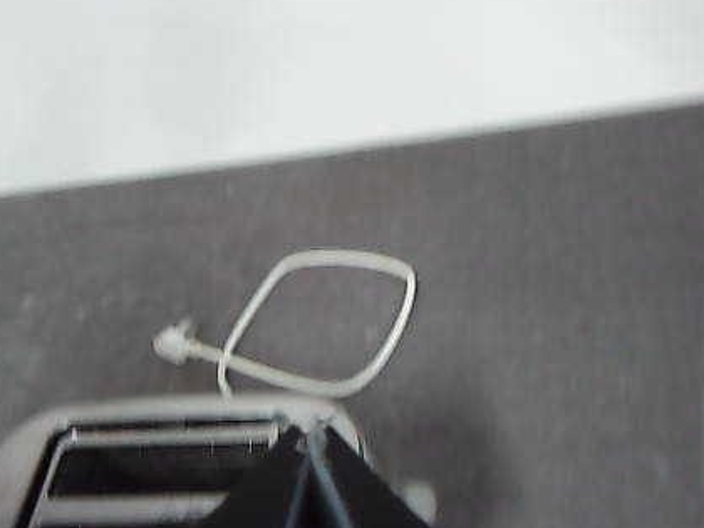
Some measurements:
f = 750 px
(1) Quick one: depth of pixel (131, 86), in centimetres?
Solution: 87.4 centimetres
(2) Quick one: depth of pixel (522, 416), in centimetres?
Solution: 61.7 centimetres
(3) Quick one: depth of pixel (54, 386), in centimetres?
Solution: 76.0 centimetres
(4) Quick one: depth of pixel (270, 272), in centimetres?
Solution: 79.7 centimetres
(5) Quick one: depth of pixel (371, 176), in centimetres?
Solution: 86.0 centimetres
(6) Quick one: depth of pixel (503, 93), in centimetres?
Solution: 82.9 centimetres
